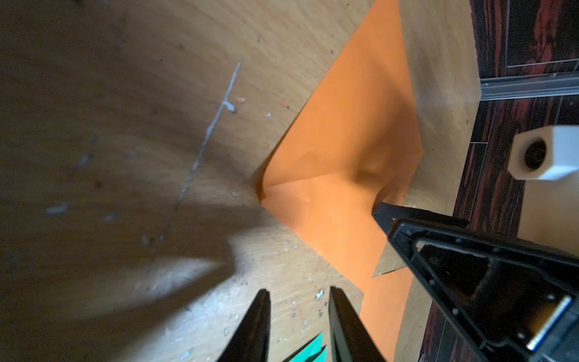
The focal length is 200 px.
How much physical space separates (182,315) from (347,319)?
7.0cm

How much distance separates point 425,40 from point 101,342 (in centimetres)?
32.3

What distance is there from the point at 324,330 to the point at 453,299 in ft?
0.373

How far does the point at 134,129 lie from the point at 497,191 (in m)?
0.739

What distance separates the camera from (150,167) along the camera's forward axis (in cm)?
7.1

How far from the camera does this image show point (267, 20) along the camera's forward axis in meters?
0.092

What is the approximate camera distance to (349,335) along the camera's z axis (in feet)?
0.228

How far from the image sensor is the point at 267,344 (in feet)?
0.286

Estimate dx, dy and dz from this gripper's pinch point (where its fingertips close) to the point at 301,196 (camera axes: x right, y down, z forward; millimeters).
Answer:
(3, -43, 31)

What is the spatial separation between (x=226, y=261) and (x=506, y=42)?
0.643 meters

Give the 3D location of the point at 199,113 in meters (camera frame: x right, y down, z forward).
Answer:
(-0.038, -0.025, 0.079)

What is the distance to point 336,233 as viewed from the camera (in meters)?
0.161

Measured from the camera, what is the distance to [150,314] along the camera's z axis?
7.9 cm

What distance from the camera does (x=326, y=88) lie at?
125mm

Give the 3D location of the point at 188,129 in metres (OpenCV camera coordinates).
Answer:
(-0.041, -0.019, 0.078)

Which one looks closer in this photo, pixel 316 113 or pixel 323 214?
pixel 316 113

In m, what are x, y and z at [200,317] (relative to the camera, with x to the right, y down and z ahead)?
(-0.045, 0.059, 0.094)

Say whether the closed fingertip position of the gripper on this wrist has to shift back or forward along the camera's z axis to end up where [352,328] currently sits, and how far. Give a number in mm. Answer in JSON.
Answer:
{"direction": "back", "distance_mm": 23}

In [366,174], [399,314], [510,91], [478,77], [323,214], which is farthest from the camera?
[510,91]

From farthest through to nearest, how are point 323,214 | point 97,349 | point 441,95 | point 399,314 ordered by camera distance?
point 399,314, point 441,95, point 323,214, point 97,349

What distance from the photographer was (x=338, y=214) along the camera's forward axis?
158mm

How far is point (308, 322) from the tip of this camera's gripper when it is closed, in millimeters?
81

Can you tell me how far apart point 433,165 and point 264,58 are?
1.115 ft

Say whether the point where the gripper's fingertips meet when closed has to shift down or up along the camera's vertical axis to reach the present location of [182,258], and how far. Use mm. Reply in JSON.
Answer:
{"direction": "up", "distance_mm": 21}

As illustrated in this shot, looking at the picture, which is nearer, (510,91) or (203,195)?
(203,195)

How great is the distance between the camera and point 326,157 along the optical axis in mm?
135
